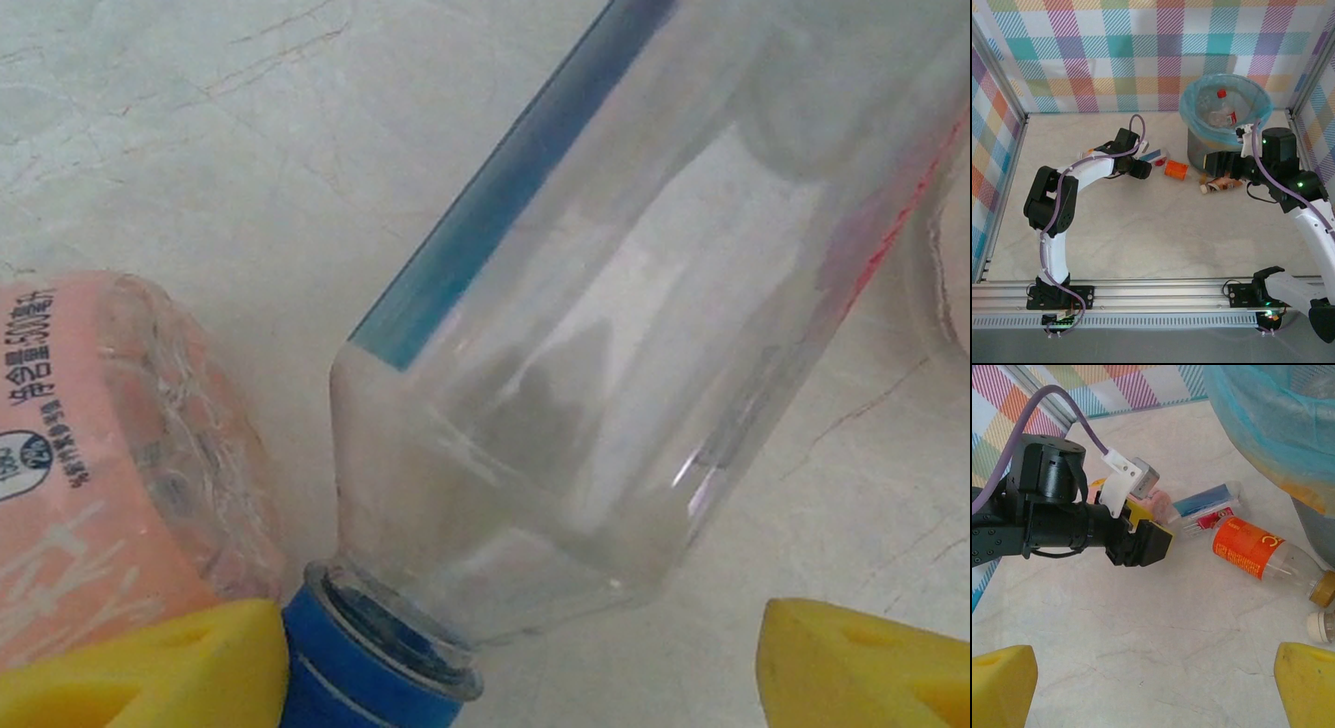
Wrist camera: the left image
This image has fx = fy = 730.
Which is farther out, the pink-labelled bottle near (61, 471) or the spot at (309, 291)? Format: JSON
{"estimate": "spot at (309, 291)"}
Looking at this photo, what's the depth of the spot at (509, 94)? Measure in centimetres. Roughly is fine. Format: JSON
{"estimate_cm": 14}
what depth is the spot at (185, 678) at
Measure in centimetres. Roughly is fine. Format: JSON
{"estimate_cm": 7}
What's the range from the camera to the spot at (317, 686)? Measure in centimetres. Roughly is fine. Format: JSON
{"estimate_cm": 9}
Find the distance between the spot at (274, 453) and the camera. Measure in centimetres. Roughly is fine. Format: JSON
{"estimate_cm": 14}
